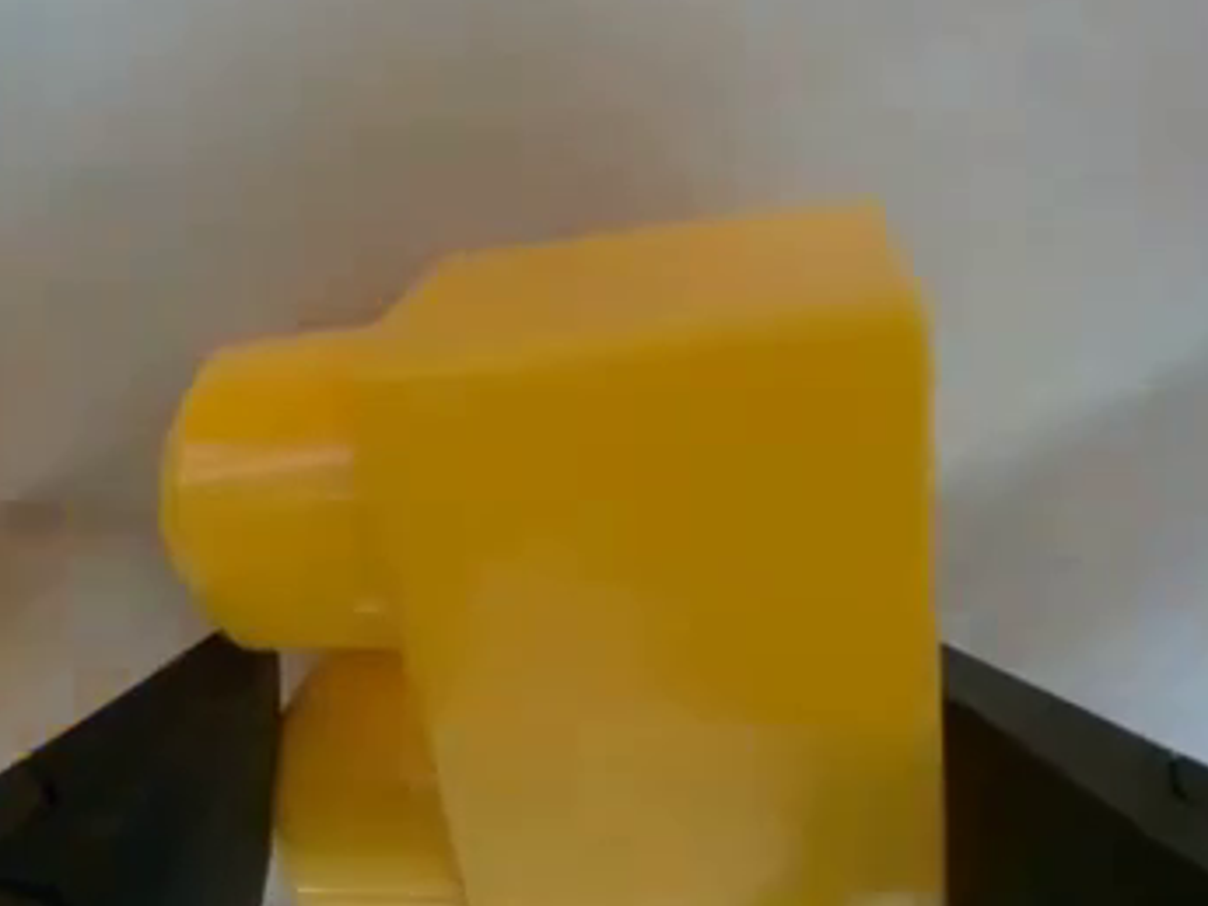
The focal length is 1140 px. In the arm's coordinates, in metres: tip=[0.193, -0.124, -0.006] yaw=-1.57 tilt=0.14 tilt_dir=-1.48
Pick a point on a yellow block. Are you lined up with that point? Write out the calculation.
Yellow block: pixel (642, 617)
Going straight down, the gripper lands at: (577, 665)
Offset right in the image ≈ -0.002 m
Offset up in the image ≈ 0.019 m
Image right, in the arm's axes = (cos(yaw), sin(yaw)) = (cos(-1.57), sin(-1.57)) = (0.001, -1.000)
Image up, in the arm's axes = (-sin(yaw), cos(yaw)) = (1.000, 0.001)
Move = offset right · image right + offset up · image up = -0.002 · (0.001, -1.000) + 0.019 · (1.000, 0.001) = (0.019, 0.002) m
New position = tip + move = (0.193, -0.124) + (0.019, 0.002) = (0.212, -0.122) m
Length of the move = √(0.019² + 0.002²) = 0.019 m
Lined up (within 0.02 m)? 0.019 < 0.02, so yes
